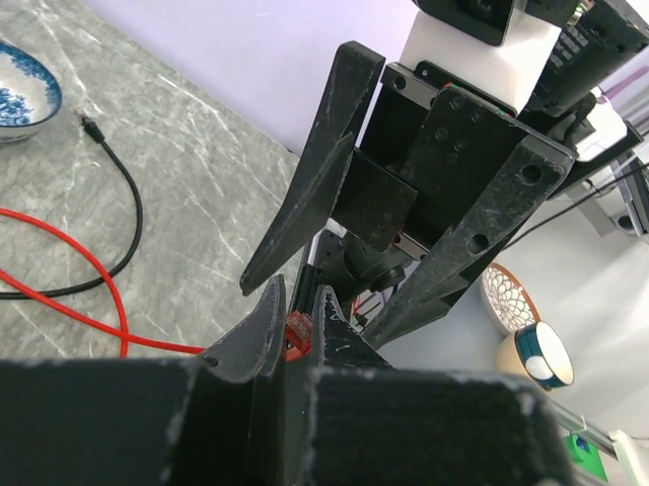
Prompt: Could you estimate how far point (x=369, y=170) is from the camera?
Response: 20.2 centimetres

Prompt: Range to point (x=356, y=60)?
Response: 16.7 centimetres

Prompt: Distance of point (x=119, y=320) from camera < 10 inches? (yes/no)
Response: no

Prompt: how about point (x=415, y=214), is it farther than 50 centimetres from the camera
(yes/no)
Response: no

